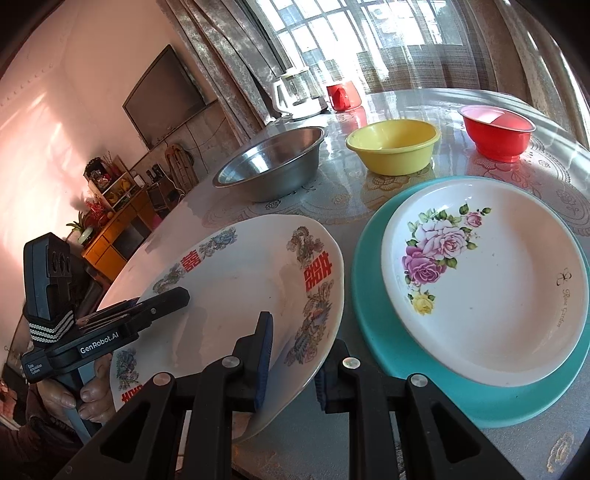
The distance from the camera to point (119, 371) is 5 in.
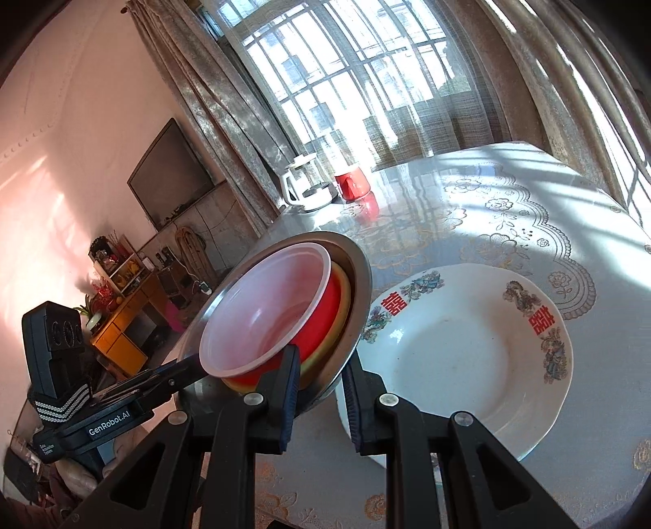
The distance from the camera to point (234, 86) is 35 in.
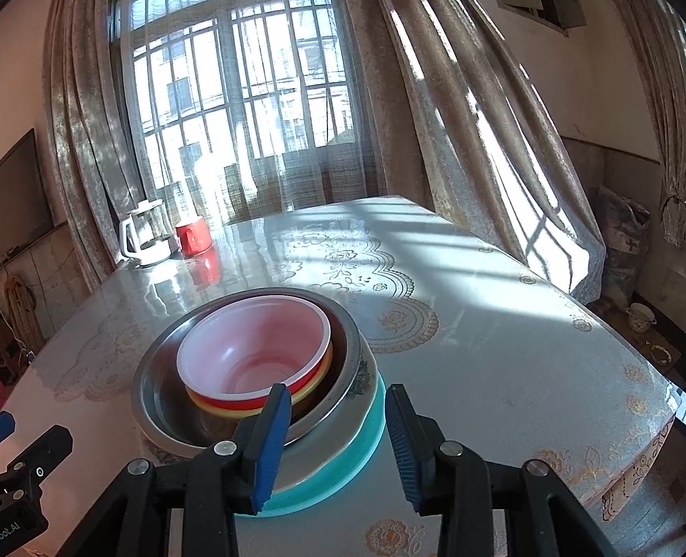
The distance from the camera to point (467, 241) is 21 in.
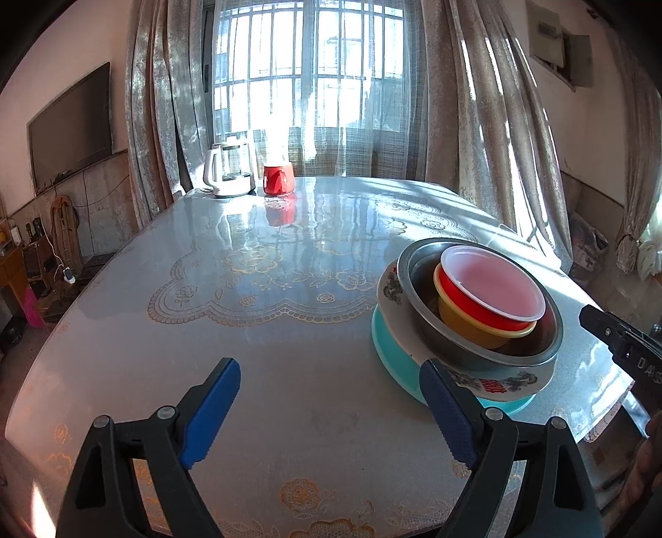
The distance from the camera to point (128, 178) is 39 in.
